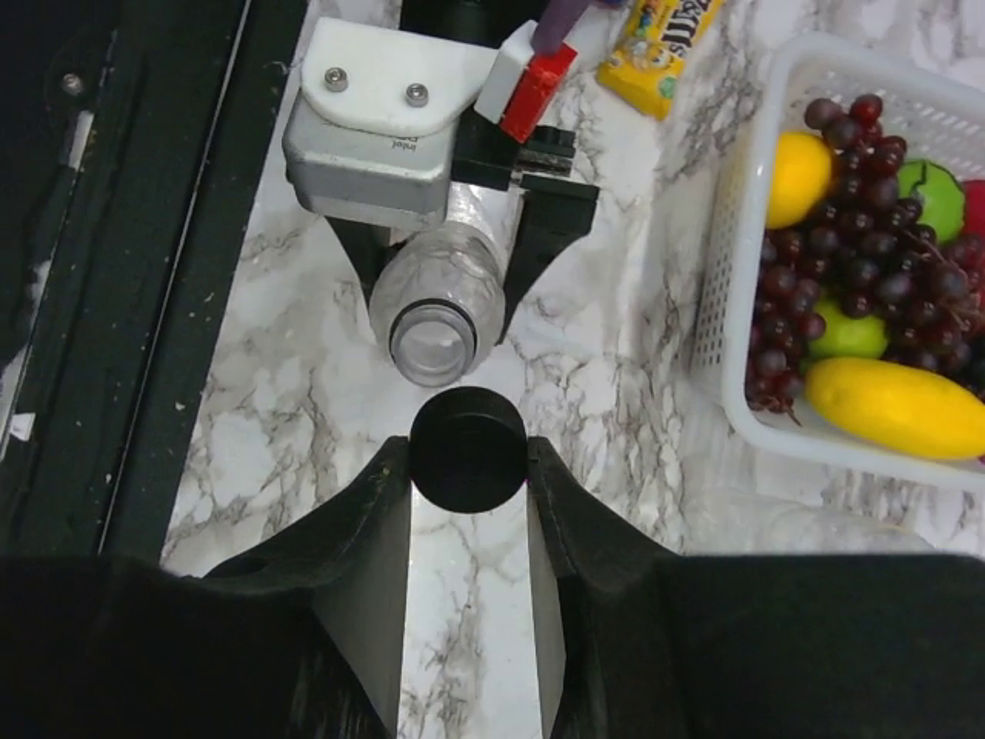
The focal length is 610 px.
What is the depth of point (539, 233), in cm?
22.0
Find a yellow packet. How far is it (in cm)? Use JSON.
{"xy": [662, 31], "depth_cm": 44.1}
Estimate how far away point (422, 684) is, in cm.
40.6
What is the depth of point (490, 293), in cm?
24.2
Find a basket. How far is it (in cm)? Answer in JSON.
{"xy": [934, 111], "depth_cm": 41.1}
